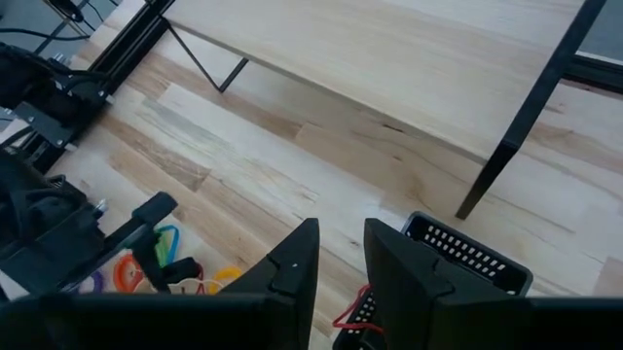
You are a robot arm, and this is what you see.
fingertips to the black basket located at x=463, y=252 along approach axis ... 16.8 centimeters
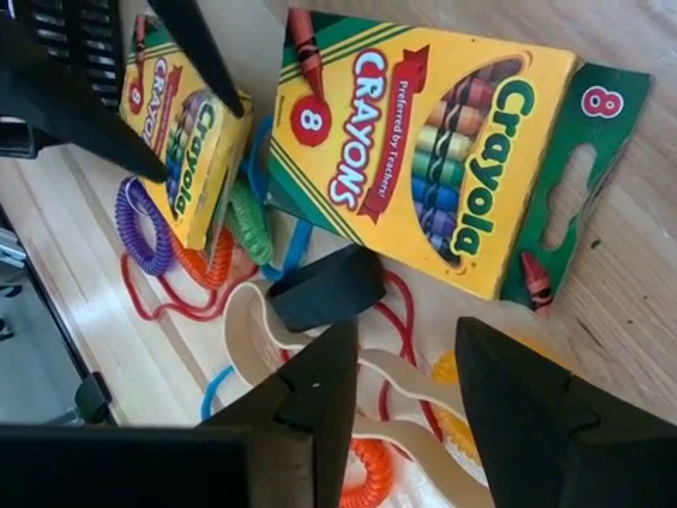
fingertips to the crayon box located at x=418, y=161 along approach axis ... 4.6 centimeters
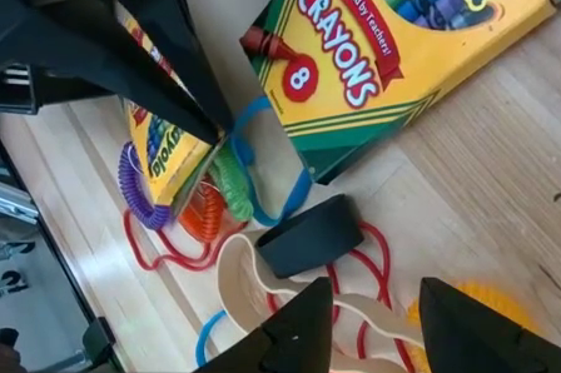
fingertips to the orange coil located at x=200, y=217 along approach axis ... 11.2 centimeters
